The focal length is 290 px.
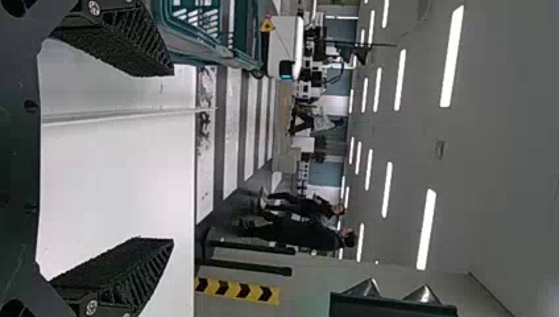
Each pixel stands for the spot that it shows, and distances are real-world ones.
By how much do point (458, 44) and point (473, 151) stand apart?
1498 mm

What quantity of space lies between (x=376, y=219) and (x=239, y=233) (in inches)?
168.57

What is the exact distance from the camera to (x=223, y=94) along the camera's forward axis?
301.7 centimetres

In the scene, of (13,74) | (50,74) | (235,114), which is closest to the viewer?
(13,74)

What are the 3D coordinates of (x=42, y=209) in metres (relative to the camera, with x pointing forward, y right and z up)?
(0.291, -0.243, -0.054)

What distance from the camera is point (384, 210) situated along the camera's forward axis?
6.46 m

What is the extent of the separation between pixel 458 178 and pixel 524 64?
1.39m

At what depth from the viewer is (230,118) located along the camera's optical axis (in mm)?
3285

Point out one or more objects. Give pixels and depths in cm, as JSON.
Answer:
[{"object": "crate", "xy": [211, 41], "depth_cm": 27.2}]

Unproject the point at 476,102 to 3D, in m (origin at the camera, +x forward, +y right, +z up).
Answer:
(3.092, 2.148, 0.597)

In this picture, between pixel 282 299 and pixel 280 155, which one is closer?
pixel 282 299

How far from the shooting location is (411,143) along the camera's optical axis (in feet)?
16.60

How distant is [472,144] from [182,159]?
341.3 cm

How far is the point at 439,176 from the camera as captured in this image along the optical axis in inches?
150.70

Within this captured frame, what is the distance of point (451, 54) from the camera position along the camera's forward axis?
3740mm

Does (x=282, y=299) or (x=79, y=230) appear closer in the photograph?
(x=79, y=230)

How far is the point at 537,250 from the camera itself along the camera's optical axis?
6.902 ft

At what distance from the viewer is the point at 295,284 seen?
8.350 feet
